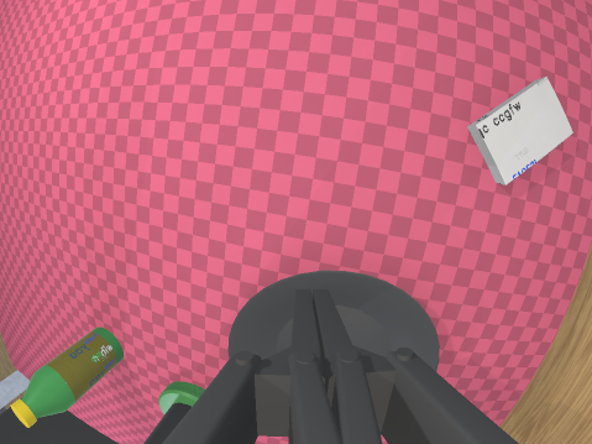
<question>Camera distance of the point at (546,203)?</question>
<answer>I'd estimate 7.9 in.</answer>
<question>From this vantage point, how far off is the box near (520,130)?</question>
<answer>That's 7.0 in.</answer>
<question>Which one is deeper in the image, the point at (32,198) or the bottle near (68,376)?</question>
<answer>The farther one is the point at (32,198).</answer>
